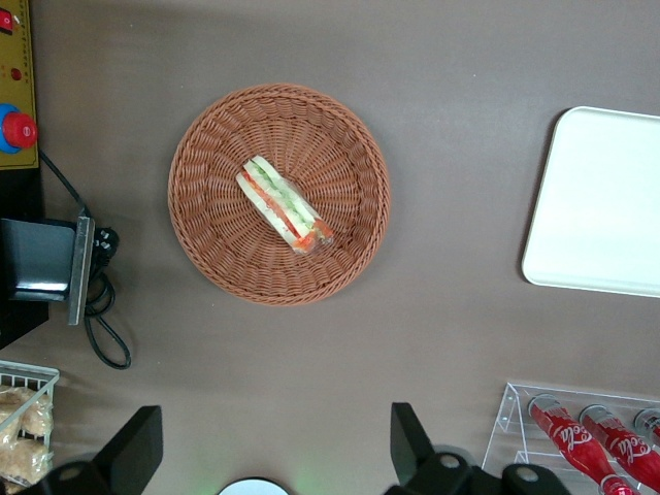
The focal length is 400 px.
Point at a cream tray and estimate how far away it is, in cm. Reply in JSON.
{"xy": [603, 202], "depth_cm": 59.8}
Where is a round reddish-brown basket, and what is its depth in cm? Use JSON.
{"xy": [206, 175], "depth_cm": 55.5}
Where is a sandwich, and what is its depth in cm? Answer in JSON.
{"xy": [284, 204], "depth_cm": 49.9}
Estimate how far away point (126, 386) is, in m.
0.64
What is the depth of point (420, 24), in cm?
53.9
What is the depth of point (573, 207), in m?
0.60
